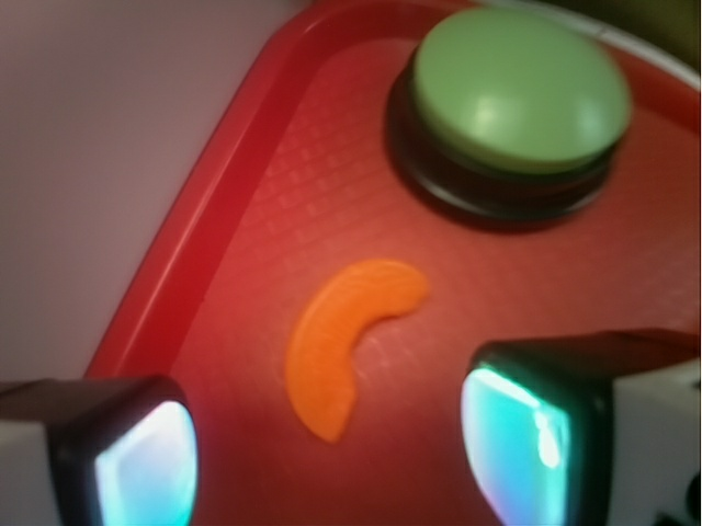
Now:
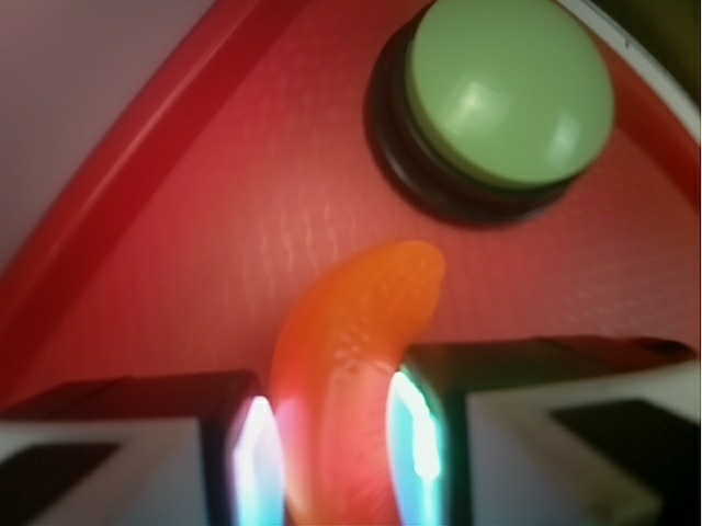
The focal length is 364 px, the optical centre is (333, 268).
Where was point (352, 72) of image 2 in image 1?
[365, 129]
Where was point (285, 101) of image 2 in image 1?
[312, 169]
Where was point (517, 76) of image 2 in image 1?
[523, 76]
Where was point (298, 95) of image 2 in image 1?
[323, 161]
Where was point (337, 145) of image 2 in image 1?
[371, 193]
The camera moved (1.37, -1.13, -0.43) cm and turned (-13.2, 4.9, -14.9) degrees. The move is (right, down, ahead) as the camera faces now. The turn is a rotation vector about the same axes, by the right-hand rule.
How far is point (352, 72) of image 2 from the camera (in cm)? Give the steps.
Same point in image 1: (365, 129)
Lens distortion: small
Corrected for the turn = (365, 129) rotated by (13.2, -4.9, 14.9) degrees = (386, 35)
Shift in y = 35 - 72 = -37 px
Pixels from centre = 35 - 268 = -233 px
Depth = (focal length * move down - pixels from centre * move ahead) / shift = (364 * (-1.13) - (-233) * (-0.43)) / (-37) = (-411.32 - 100.19) / (-37) = -511.51 / (-37) = 13.8 cm
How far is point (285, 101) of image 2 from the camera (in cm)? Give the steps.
Same point in image 1: (312, 169)
Lens distortion: small
Corrected for the turn = (312, 169) rotated by (13.2, -4.9, 14.9) degrees = (318, 64)
Shift in y = 64 - 101 = -37 px
Pixels from centre = 64 - 268 = -204 px
Depth = (focal length * move down - pixels from centre * move ahead) / shift = (364 * (-1.13) - (-204) * (-0.43)) / (-37) = (-411.32 - 87.72) / (-37) = -499.04 / (-37) = 13.5 cm
